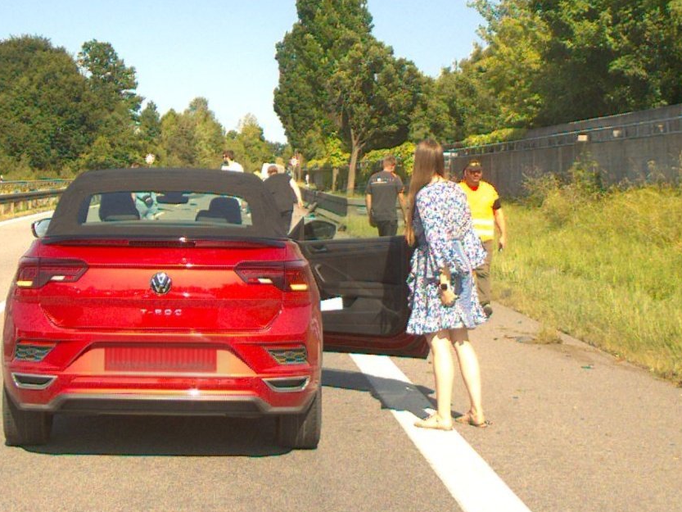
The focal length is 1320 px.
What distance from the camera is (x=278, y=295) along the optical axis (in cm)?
694

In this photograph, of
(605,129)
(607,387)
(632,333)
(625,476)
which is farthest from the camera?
(605,129)

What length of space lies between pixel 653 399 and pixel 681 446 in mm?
1681

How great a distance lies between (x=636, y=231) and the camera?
901 inches

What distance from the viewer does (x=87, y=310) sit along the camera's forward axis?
6.76m

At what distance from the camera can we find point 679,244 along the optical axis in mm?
20392

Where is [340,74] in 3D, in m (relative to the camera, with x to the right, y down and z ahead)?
(-0.04, -6.98, 53.20)

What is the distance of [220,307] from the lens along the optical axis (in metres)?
6.84

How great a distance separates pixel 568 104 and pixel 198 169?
26714 mm

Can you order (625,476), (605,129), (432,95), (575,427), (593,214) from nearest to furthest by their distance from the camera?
(625,476) → (575,427) → (593,214) → (605,129) → (432,95)

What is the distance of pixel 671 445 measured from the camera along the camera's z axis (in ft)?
26.0

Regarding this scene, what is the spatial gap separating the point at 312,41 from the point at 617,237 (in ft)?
138

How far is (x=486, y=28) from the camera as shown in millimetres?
44693

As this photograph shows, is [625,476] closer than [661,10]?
Yes

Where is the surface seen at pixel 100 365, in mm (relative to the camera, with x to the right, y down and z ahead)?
(-1238, 538, 6763)

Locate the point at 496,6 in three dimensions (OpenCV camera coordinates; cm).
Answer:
(517, -796, 4437)

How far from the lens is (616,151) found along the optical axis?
28.7 m

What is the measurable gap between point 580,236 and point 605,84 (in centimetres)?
816

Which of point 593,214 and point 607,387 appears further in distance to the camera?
point 593,214

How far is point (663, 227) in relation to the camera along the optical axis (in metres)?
21.4

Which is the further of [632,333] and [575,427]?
[632,333]

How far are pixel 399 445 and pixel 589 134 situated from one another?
75.8 ft

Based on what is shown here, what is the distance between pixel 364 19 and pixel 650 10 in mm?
36058
